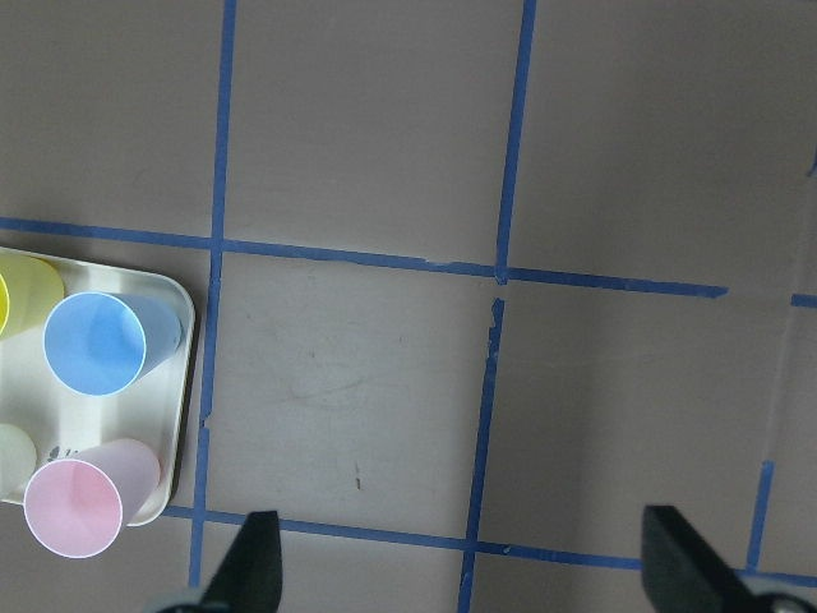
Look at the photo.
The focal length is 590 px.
The gripper needs to line up with the cup seen at x=81, y=498; what side-to-side move does that take?
(1) 11 inches to the right
(2) 11 inches to the left
(2) 11 inches to the left
Distance from the jaw tips to the cup seen at x=81, y=498 along the approach axis?
(1) 6 inches
(2) 12 inches
(3) 23 inches
(2) 12 inches
